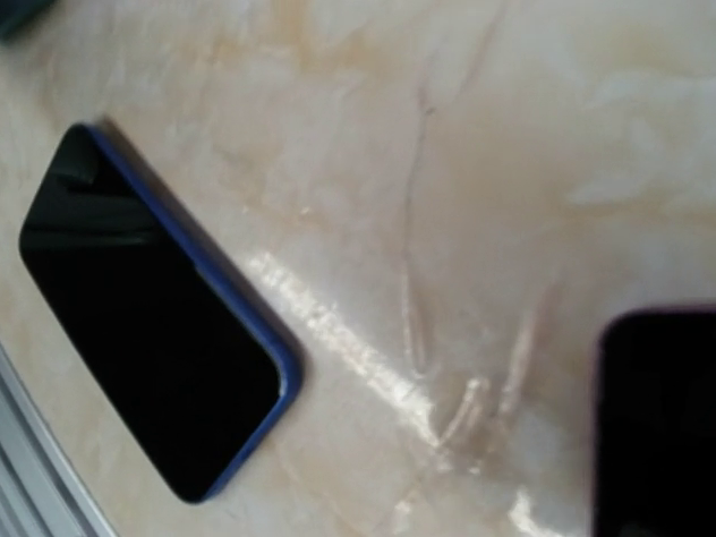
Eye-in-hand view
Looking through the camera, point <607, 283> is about 13.2 cm away.
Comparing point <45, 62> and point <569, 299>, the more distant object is point <45, 62>.
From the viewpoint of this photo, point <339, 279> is 16.7 cm away.
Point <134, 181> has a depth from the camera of 19.8 cm.
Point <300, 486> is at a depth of 17.0 cm.
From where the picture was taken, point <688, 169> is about 12.4 cm away.
